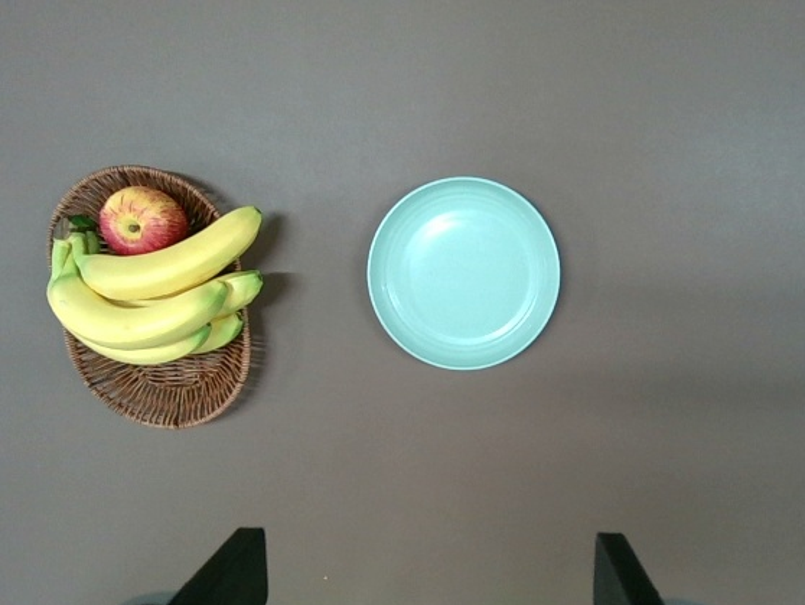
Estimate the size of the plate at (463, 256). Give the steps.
Real size ≈ 19.7 cm
Opposite edges: (368, 273), (559, 273)
Apparent size = 559 − 368 = 191 px
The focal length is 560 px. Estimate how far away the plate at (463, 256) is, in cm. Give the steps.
Distance = focal length × real size / apparent size = 560 × 19.7 / 191 = 57.8 cm
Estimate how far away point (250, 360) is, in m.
0.604
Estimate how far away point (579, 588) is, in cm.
68.7
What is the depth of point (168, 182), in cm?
55.9
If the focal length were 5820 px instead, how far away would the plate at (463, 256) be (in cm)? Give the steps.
Distance = focal length × real size / apparent size = 5820 × 19.7 / 191 = 600.3 cm
